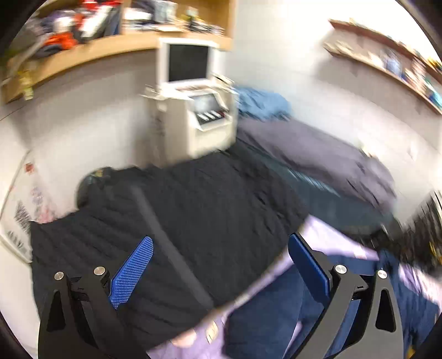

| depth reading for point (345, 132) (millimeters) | 1181 |
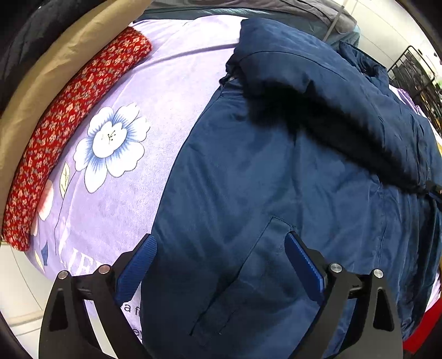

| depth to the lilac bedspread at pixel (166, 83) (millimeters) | 222 |
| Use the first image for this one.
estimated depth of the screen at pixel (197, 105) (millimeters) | 770 |
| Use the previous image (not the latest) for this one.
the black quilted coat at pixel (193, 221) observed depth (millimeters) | 266 |
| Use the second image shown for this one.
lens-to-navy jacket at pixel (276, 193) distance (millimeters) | 163 |
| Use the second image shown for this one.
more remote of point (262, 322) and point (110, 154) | point (110, 154) |
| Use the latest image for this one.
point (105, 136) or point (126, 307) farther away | point (105, 136) |
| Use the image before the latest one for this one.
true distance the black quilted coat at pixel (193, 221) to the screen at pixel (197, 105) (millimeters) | 682 |
